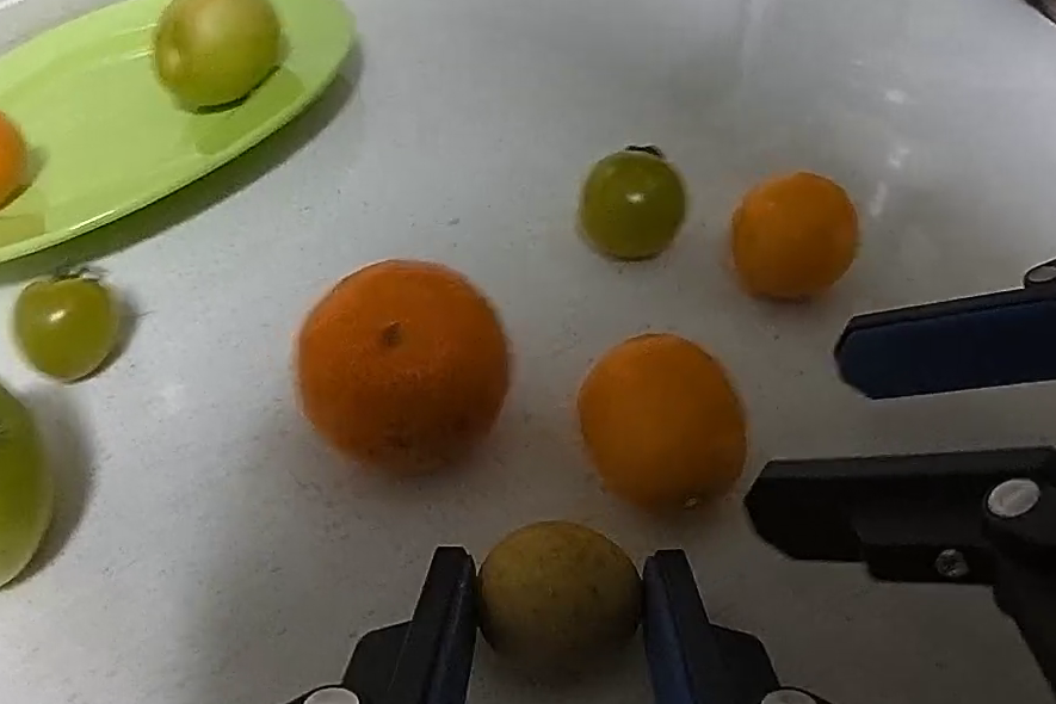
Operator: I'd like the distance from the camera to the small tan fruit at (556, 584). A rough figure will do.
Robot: Roughly 11 centimetres from the viewpoint.
